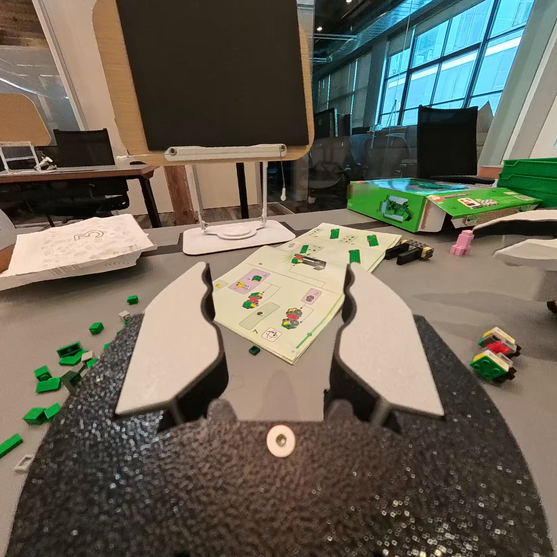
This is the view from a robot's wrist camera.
From the lens, the spot at <542, 61> is about 273 cm away.
The distance between the camera and the spot at <170, 524> comes out to 4 cm.
In the real scene, the spot at <460, 77> and the spot at <542, 61> are separated by 140 cm, point to point.
The direct distance between the spot at <170, 524> and the spot at <524, 396> works out to 25 cm.
